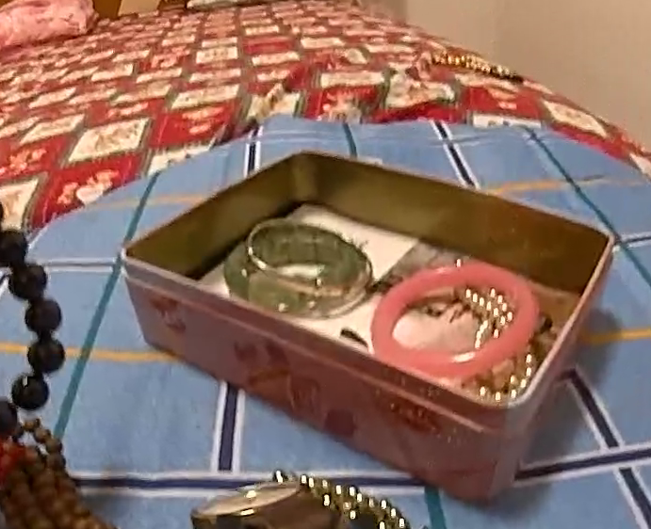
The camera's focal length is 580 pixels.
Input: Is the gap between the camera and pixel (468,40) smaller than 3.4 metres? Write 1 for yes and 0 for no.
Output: 1
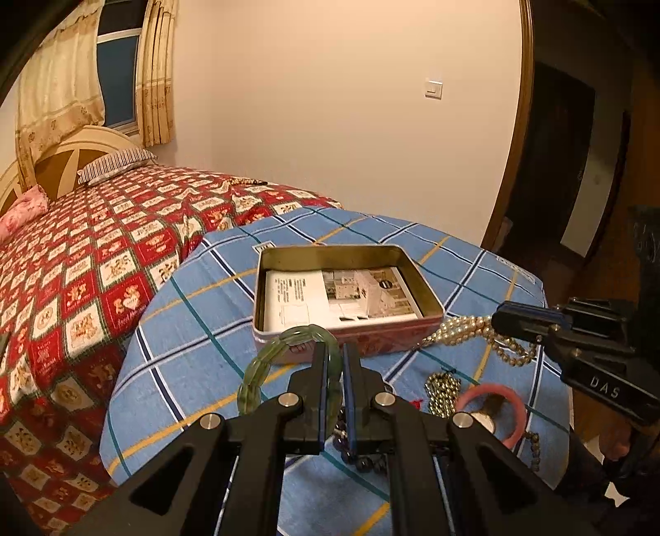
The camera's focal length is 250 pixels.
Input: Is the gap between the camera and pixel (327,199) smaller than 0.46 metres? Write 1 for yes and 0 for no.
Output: 0
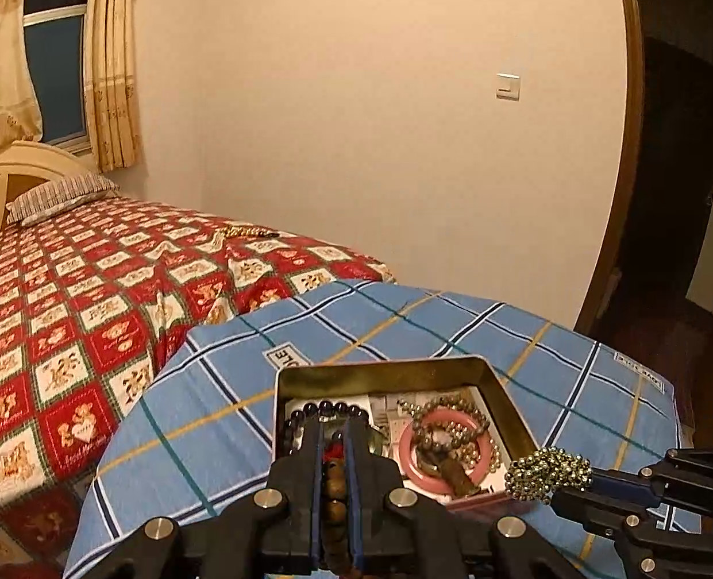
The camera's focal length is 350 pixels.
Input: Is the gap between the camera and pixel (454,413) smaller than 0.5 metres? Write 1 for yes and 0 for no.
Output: 1
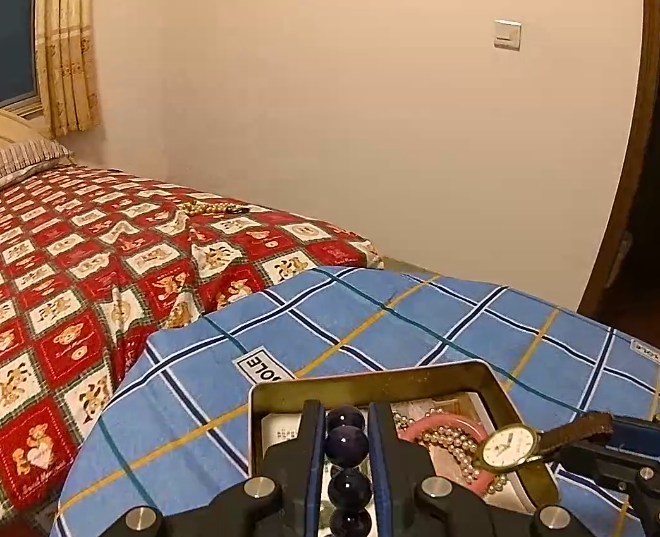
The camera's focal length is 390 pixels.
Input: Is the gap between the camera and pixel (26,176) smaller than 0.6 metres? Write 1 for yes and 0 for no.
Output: 0
